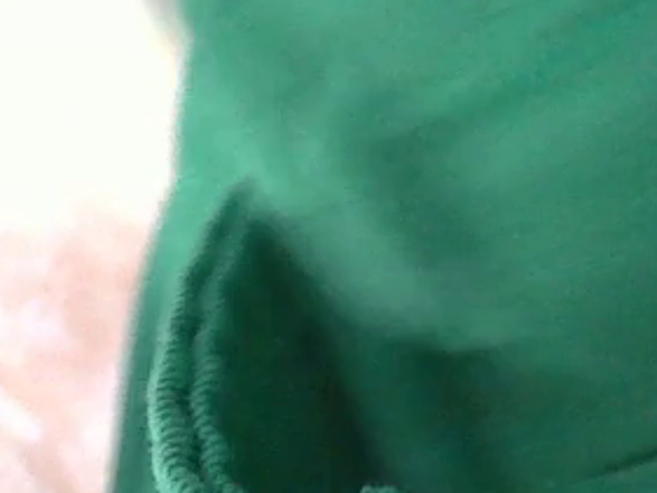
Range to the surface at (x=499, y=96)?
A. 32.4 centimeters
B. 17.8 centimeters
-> B. 17.8 centimeters
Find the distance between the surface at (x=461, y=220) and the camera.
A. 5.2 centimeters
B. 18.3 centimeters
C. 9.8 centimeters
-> B. 18.3 centimeters
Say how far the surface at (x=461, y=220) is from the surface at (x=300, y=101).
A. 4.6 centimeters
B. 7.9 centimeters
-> A. 4.6 centimeters
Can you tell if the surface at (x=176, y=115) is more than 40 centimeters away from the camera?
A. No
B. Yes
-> A. No
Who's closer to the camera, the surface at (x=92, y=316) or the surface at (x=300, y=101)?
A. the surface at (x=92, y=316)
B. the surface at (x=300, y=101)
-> B. the surface at (x=300, y=101)
